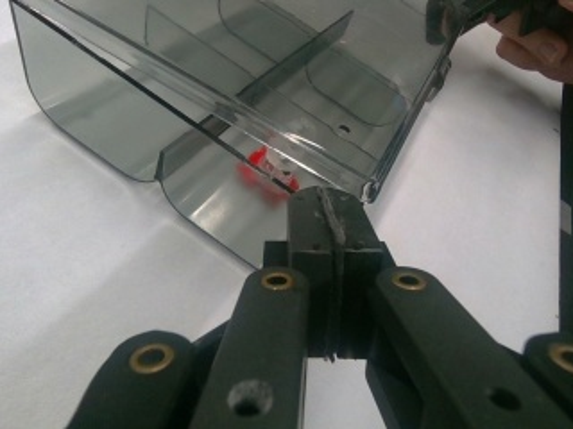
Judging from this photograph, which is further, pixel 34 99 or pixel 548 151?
pixel 548 151

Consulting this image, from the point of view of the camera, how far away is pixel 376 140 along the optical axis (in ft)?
0.704

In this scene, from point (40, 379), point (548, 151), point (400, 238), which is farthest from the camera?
point (548, 151)

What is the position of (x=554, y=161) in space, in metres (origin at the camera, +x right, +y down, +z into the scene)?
(0.195, -0.038, 0.284)

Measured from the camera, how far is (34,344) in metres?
0.105

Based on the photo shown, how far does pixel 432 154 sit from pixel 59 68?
19.3 centimetres

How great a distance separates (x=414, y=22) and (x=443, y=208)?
0.116 m

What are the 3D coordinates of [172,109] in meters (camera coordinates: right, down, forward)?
(-0.033, -0.030, 0.111)

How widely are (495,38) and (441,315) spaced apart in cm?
43.1

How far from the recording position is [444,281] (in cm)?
17.5

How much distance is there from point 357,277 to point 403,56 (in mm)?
206

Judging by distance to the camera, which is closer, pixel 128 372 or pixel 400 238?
pixel 128 372

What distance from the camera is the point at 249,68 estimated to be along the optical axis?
0.210 metres

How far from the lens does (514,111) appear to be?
31.0 centimetres

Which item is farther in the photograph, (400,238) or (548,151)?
(548,151)

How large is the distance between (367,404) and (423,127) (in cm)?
17.5

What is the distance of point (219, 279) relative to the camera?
0.136m

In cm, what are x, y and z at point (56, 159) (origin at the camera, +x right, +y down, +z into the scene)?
(-8.4, -2.0, 14.0)

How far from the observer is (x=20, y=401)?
9.7cm

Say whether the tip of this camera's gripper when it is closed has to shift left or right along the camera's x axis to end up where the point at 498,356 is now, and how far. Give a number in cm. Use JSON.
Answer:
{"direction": "right", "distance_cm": 2.2}

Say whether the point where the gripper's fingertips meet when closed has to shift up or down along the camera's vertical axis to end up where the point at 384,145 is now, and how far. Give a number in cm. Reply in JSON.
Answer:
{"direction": "up", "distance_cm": 4.0}

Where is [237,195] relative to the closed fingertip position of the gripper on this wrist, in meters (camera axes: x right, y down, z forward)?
(-0.028, -0.010, 0.044)

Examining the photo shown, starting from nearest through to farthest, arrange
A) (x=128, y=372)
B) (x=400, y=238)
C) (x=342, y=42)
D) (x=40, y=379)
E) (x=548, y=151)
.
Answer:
(x=128, y=372) < (x=40, y=379) < (x=400, y=238) < (x=342, y=42) < (x=548, y=151)

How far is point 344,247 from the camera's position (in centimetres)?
8.1

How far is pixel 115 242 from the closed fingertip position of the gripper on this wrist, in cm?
6.8

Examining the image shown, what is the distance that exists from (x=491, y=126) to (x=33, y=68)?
0.913 ft

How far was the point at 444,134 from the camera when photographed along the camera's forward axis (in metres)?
0.249
